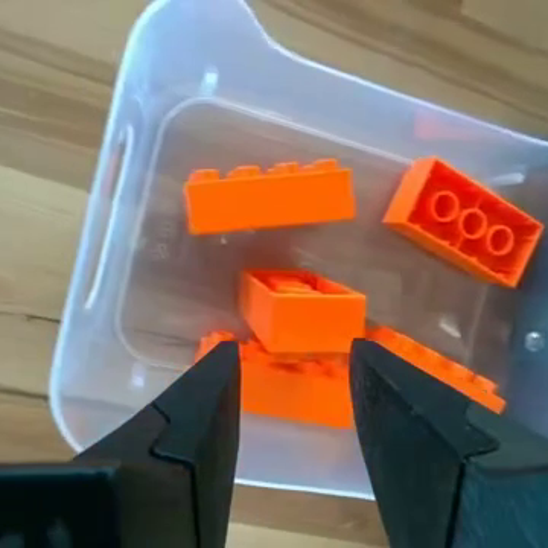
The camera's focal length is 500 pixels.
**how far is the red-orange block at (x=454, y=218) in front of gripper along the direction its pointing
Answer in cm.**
The red-orange block at (x=454, y=218): 11.0 cm.

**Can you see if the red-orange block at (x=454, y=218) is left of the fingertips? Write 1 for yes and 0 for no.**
0

